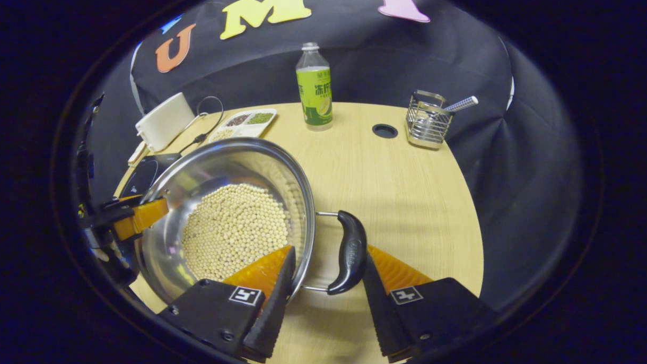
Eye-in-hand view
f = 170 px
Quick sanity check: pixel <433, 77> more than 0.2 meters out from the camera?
Yes.
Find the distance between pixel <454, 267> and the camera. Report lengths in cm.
Around 14.6 centimeters.
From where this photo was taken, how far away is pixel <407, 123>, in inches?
Around 12.6 inches.
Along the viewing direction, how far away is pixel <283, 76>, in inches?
Around 18.4 inches.
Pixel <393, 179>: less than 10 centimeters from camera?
No.
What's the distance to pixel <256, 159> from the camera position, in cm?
Around 21.7 centimeters.
